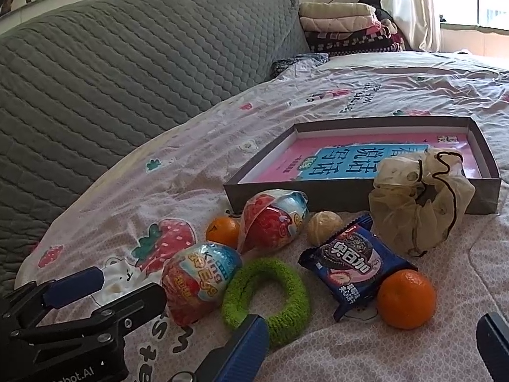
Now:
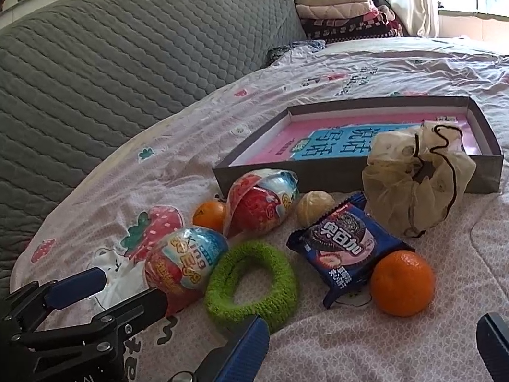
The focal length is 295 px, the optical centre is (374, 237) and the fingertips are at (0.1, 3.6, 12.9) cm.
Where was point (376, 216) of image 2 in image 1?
[382, 236]
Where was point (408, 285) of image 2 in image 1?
[412, 300]
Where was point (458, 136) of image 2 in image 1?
[459, 160]
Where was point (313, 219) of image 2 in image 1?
[323, 238]
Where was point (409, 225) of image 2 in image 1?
[412, 246]
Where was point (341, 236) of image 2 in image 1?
[350, 255]
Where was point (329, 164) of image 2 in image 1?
[337, 185]
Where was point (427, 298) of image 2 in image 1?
[428, 312]
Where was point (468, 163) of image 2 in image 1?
[468, 187]
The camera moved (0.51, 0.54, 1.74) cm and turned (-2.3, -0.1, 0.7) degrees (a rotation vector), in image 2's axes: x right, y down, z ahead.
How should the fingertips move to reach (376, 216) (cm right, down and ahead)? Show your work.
In image 1: (382, 236)
Lens distortion: small
Without the rotation = (382, 236) rotated by (2.3, 0.1, -0.7) degrees = (382, 224)
Parallax in y = 224 - 216 = 8 px, too small to triangulate
Depth by eye ≈ 22.4 cm
Right of the camera = (x - centre x) · depth / focal length = (376 - 374) · 22.4 / 295 = 0.2 cm
Down from the camera = (y - centre y) · depth / focal length = (216 - 237) · 22.4 / 295 = -1.6 cm
From the fingertips = (right, down, depth) - fingertips = (0.2, -1.6, 22.4) - (0.1, 3.6, 12.9) = (0.1, -5.2, 9.5) cm
Would the fingertips close on that exact spot? no
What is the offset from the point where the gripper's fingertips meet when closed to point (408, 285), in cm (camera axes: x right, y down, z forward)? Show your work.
In image 1: (412, 300)
Lens distortion: small
Without the rotation = (412, 300) rotated by (2.3, 0.1, -0.7) degrees = (413, 287)
Parallax in x = 413 - 408 = 5 px, too small to triangulate
Depth by eye ≈ 16.5 cm
Right of the camera = (x - centre x) · depth / focal length = (408 - 374) · 16.5 / 295 = 1.9 cm
Down from the camera = (y - centre y) · depth / focal length = (285 - 237) · 16.5 / 295 = 2.7 cm
From the fingertips = (right, down, depth) - fingertips = (1.9, 2.7, 16.5) - (0.1, 3.6, 12.9) = (1.8, -0.9, 3.6) cm
Would the fingertips close on that exact spot? no
